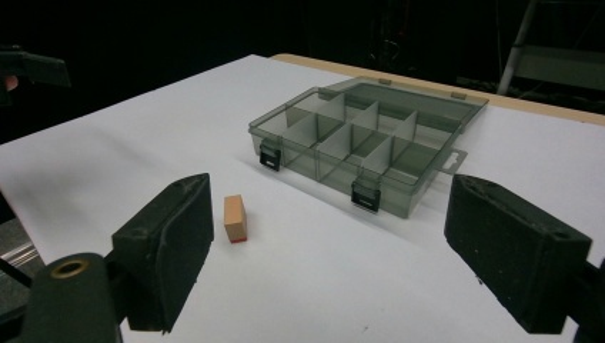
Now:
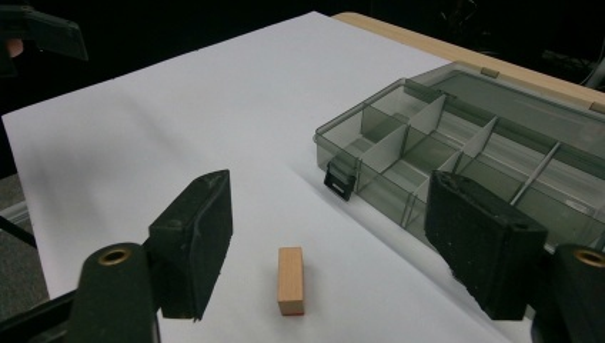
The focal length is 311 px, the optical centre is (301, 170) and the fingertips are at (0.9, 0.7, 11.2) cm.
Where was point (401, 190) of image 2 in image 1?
[309, 150]
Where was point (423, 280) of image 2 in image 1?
[335, 211]
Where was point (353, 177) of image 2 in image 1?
[278, 151]
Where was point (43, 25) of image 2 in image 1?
[36, 62]
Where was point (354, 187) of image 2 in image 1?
[281, 160]
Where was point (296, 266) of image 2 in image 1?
[237, 205]
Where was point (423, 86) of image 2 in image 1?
[332, 91]
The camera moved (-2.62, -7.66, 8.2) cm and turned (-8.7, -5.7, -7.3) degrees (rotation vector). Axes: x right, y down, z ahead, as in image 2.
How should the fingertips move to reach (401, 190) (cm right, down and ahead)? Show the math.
Match in image 1: (309, 150)
Lens distortion: small
Without the rotation = (309, 150) rotated by (8.7, 5.7, 7.3) degrees = (346, 105)
Disparity in y = 105 - 190 = -85 px
Pixels from centre = 105 - 170 = -65 px
Depth = (focal length · move down - pixels from centre · move ahead) / disparity = (311 · (-7.66) - (-65) · 8.2) / (-85) = (-2382.26 - (-533)) / (-85) = -1849.26 / (-85) = 21.8 cm
Right of the camera = (x - centre x) · depth / focal length = (401 - 301) · 21.8 / 311 = 7.0 cm
Down from the camera = (y - centre y) · depth / focal length = (190 - 170) · 21.8 / 311 = 1.4 cm
Offset = (right, down, depth) - fingertips = (7.0, 1.4, 21.8) - (0.9, 0.7, 11.2) = (6.1, 0.7, 10.6) cm
Would the fingertips close on that exact spot? no
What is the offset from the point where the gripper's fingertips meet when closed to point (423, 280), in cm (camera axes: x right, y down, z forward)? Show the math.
Match in image 1: (335, 211)
Lens distortion: small
Without the rotation = (335, 211) rotated by (8.7, 5.7, 7.3) degrees = (364, 170)
Disparity in y = 170 - 280 = -110 px
Pixels from centre = 170 - 170 = 0 px
Depth = (focal length · move down - pixels from centre · move ahead) / disparity = (311 · (-7.66) - 0 · 8.2) / (-110) = (-2382.26 - 0) / (-110) = -2382.26 / (-110) = 21.7 cm
Right of the camera = (x - centre x) · depth / focal length = (423 - 301) · 21.7 / 311 = 8.5 cm
Down from the camera = (y - centre y) · depth / focal length = (280 - 170) · 21.7 / 311 = 7.7 cm
Offset = (right, down, depth) - fingertips = (8.5, 7.7, 21.7) - (0.9, 0.7, 11.2) = (7.6, 7.0, 10.5) cm
Would the fingertips close on that exact spot? no
